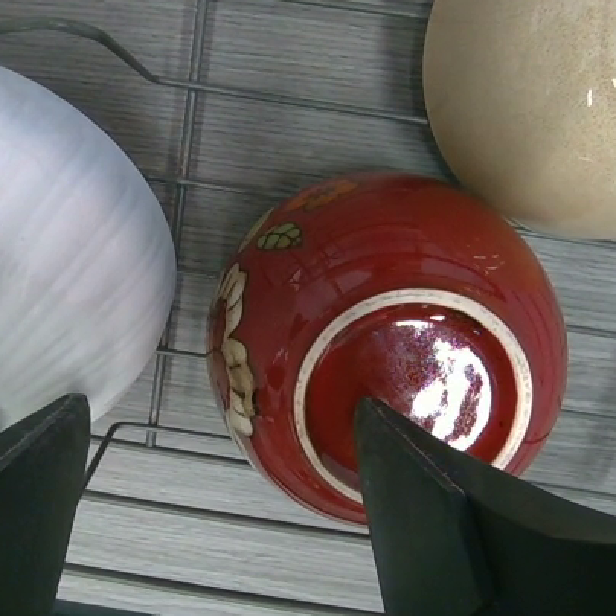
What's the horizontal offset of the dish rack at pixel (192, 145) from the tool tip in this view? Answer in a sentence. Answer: The side-to-side move that centers the gripper on the dish rack at pixel (192, 145) is 1.0cm left.
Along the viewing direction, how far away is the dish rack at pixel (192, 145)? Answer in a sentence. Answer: In camera coordinates, the dish rack at pixel (192, 145) has a depth of 21.5cm.
